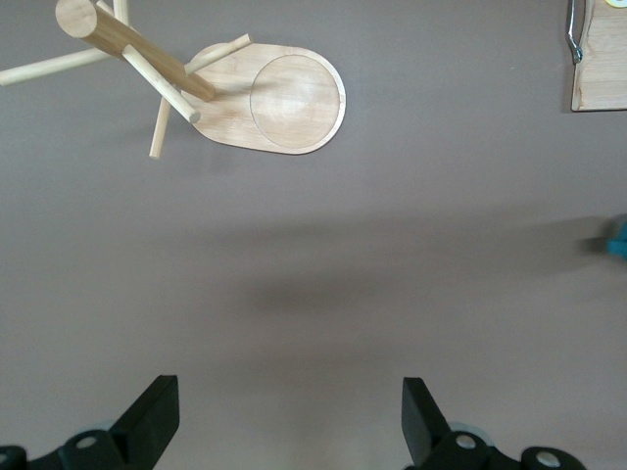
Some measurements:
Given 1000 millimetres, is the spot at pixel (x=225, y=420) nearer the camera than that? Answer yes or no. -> yes
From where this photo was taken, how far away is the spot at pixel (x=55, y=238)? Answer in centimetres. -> about 53.5 centimetres
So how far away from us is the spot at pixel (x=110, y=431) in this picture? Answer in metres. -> about 0.115 metres
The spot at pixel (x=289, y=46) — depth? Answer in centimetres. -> about 48.5 centimetres
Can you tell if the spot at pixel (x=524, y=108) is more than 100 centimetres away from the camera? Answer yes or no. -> no
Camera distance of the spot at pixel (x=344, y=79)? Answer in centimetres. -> about 49.4 centimetres
